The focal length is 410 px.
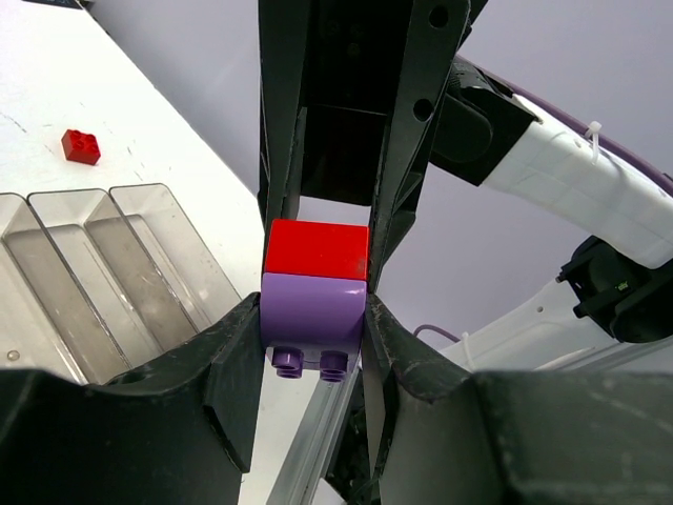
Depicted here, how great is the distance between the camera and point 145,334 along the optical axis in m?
0.423

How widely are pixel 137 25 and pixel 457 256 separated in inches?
27.56

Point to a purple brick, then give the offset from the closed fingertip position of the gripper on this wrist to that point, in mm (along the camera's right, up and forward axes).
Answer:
(313,307), offset (1, 1, -26)

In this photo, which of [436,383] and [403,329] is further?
[403,329]

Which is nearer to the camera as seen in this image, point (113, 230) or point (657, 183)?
point (657, 183)

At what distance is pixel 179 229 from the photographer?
0.487m

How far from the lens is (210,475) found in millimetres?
78

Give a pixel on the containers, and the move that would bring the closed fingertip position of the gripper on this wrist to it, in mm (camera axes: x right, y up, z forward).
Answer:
(96, 254), offset (-240, 19, 283)

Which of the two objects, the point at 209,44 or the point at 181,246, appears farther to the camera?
the point at 209,44

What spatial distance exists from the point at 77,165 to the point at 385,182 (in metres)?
0.454

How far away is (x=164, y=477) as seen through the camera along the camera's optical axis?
62mm

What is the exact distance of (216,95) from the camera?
2.394 feet

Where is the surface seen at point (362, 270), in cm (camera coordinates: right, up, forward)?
(1.0, -0.4, 12.7)

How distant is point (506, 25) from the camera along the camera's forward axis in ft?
1.862

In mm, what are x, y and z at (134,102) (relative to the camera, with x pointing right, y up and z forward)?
(-296, 234, 622)

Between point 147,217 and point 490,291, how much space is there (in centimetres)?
58.9

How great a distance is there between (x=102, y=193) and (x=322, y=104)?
0.316 m

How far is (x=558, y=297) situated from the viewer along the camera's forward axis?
0.406 metres

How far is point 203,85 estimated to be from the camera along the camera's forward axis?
72.8 centimetres
